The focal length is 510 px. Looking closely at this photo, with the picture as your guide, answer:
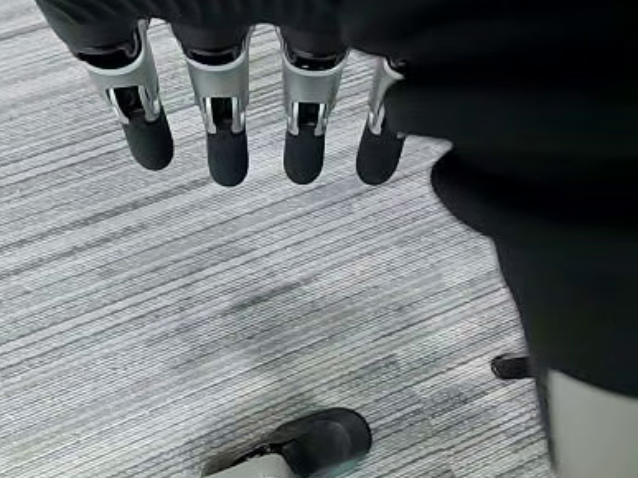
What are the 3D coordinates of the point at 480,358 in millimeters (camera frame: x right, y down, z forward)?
(173, 131, 573)

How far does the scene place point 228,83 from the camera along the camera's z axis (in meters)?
0.153

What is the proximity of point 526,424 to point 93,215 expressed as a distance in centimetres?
52.0

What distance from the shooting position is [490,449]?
0.546 meters

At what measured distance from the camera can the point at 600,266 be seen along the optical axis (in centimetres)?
4.5

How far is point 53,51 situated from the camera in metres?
0.601

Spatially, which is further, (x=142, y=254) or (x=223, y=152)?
(x=142, y=254)

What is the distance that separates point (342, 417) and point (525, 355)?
0.215 m

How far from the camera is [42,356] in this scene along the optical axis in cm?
50.8

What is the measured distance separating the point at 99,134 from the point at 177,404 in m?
0.320

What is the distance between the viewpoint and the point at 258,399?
528mm

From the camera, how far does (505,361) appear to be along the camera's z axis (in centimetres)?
56.9

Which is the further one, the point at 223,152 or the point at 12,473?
the point at 12,473

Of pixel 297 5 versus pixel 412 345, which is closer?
pixel 297 5

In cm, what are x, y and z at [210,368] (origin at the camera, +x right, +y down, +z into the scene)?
(-11.6, 13.8, 53.0)

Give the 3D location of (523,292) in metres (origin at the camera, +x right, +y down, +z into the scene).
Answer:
(0.020, 0.005, 0.054)

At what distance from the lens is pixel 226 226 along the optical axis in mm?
574

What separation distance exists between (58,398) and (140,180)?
0.253 metres

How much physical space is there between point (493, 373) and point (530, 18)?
0.573 m

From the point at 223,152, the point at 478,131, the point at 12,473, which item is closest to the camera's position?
the point at 478,131

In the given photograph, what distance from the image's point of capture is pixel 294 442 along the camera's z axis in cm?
48.5

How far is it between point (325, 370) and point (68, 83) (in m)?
0.445

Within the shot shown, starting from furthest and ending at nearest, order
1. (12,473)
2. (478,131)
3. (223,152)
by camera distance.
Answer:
(12,473) → (223,152) → (478,131)
